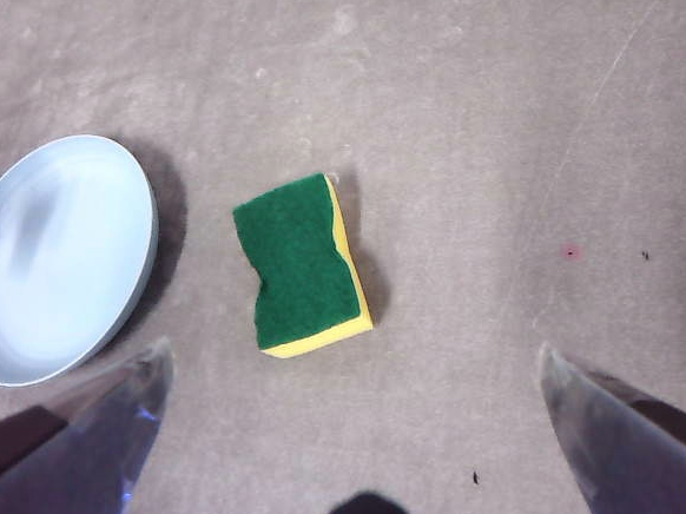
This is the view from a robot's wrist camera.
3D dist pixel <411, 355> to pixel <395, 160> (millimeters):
130
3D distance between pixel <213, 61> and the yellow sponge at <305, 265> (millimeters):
228
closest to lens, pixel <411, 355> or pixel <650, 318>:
pixel <650, 318>
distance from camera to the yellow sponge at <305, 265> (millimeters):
318
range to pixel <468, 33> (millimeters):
363
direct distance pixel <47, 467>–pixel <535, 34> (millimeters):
357
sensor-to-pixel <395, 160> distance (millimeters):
353
